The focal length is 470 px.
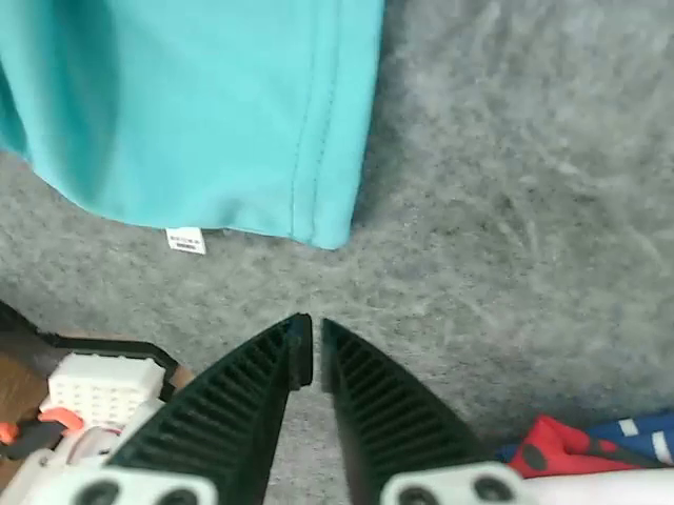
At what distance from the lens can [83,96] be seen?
14.1cm

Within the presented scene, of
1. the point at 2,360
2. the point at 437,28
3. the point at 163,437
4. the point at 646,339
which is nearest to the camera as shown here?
the point at 163,437

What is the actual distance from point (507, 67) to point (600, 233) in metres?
0.059

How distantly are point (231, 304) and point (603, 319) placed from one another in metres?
0.141

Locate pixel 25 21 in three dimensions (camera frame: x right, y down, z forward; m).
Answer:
(-0.084, -0.060, 0.123)

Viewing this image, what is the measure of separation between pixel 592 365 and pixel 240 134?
0.151 meters

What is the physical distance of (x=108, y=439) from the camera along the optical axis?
0.808 feet

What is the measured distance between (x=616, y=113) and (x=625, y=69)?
0.011 m

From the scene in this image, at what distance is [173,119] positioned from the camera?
0.477ft

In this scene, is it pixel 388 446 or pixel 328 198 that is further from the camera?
pixel 328 198

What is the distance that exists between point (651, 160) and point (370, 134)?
0.076m

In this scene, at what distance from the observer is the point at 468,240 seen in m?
0.155

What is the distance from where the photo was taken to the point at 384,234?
0.523 feet

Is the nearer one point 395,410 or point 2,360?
point 395,410

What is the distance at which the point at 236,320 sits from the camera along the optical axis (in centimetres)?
20.4

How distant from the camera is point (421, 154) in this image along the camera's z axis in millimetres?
139

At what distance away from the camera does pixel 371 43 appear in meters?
0.117

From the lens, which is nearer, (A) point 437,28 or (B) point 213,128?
(A) point 437,28

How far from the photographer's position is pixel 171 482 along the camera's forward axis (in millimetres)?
73

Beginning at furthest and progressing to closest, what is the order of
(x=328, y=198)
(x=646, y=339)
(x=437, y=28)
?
(x=646, y=339), (x=328, y=198), (x=437, y=28)

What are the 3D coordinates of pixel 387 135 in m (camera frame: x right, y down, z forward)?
(0.011, -0.034, 0.138)

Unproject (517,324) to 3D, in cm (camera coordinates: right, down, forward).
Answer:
(6.2, 2.6, 17.3)

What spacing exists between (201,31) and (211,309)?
0.374 ft
